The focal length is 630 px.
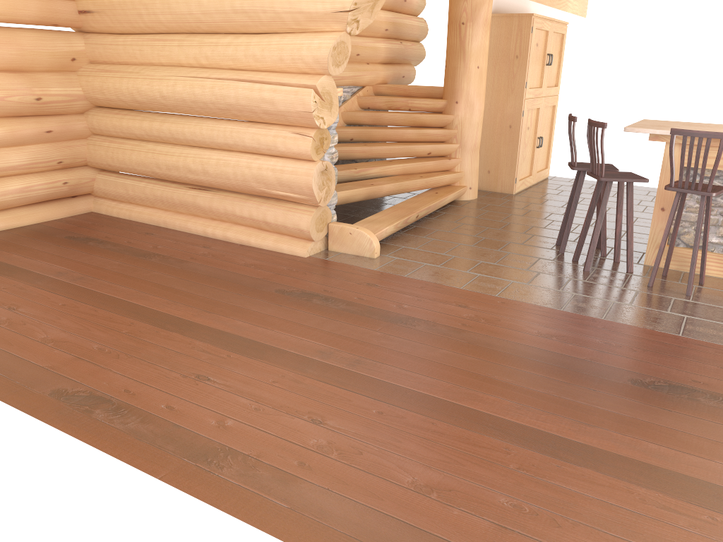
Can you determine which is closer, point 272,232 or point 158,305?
point 158,305

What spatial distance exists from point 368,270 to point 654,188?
6.25 metres

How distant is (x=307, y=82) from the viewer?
5.42 metres

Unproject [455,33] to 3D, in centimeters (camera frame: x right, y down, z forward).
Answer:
(119, -300, 791)

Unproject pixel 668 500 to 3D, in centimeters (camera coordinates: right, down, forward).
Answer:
(132, 98, 269)

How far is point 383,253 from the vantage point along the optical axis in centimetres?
602

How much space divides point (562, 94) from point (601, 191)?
725cm

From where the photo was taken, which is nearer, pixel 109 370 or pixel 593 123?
pixel 109 370

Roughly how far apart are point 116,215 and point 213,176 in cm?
160

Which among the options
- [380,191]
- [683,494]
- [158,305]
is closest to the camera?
[683,494]

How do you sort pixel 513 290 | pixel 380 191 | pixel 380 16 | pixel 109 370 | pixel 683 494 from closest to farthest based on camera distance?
pixel 683 494 → pixel 109 370 → pixel 513 290 → pixel 380 191 → pixel 380 16

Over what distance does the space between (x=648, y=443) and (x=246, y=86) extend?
435cm

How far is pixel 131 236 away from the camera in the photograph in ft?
20.8

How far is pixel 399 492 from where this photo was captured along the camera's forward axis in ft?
8.82

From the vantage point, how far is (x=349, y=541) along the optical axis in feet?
7.89

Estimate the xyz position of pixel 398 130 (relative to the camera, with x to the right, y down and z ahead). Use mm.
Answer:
(475, -1804, 8020)

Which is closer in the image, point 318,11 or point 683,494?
point 683,494

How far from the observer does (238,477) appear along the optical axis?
275 centimetres

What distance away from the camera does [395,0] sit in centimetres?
860

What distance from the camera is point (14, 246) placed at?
5.90m

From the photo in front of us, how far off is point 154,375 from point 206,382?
12.9 inches

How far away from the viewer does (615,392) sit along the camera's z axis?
3.57m

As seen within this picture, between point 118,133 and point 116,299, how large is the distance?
2.84m
